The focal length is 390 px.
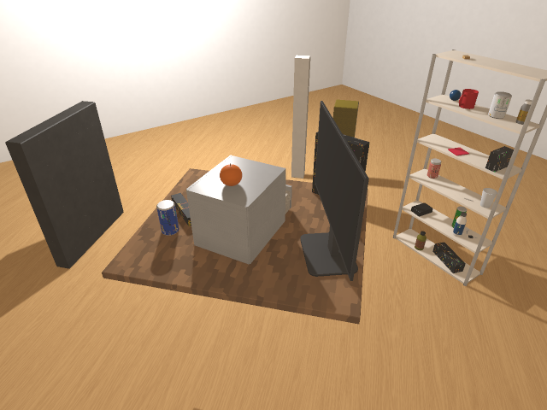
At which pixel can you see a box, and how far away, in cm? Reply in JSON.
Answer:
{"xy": [182, 207], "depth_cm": 156.6}

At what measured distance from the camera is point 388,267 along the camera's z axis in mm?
2397

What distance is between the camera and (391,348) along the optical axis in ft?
6.317

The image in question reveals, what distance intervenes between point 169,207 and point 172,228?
90 mm

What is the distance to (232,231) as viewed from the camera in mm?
1299

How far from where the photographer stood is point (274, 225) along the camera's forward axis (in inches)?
57.70

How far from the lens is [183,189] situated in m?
1.754

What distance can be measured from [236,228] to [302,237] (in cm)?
28.6

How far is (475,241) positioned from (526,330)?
51.0 centimetres

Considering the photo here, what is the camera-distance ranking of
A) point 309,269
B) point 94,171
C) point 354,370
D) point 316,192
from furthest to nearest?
point 94,171 > point 354,370 > point 316,192 > point 309,269

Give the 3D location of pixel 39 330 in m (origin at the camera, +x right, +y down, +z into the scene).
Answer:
(-1.199, 0.642, 2.014)

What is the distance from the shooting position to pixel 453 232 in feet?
7.435

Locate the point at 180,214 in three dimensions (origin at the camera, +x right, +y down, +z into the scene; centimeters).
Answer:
(-37.4, 4.0, 158.5)

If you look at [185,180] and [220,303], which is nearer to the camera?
[185,180]

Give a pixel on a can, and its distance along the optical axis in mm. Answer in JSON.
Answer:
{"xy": [167, 217], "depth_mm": 1429}

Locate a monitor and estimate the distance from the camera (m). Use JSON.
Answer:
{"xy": [338, 203], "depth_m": 1.174}

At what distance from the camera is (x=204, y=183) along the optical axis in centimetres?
133.5

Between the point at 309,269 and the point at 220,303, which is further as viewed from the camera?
the point at 220,303

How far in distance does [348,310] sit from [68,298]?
1.714m

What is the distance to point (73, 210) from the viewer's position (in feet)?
7.726
